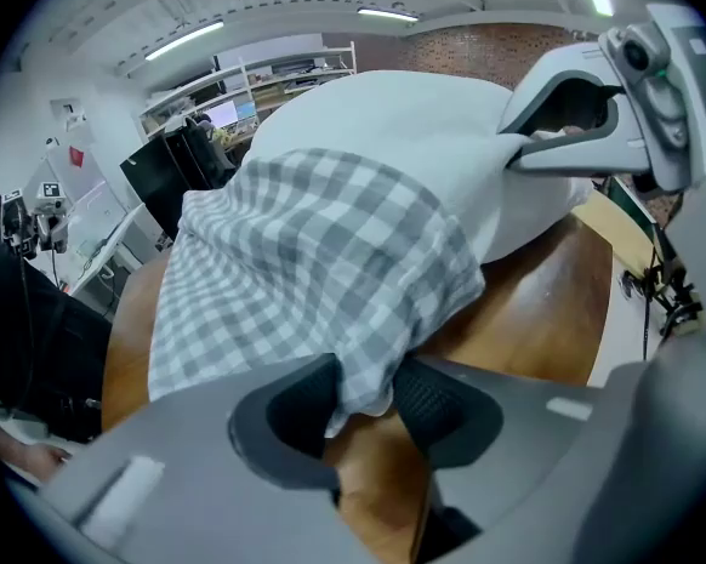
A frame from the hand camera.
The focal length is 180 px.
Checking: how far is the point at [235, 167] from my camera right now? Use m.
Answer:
It's 1.666 m away.
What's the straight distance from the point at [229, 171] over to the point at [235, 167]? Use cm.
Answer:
Close to 10.0 cm.
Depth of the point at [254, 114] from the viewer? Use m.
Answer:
It's roughly 1.831 m from the lens.
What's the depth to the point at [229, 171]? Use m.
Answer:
Approximately 1.610 m.
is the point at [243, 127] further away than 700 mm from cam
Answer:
yes
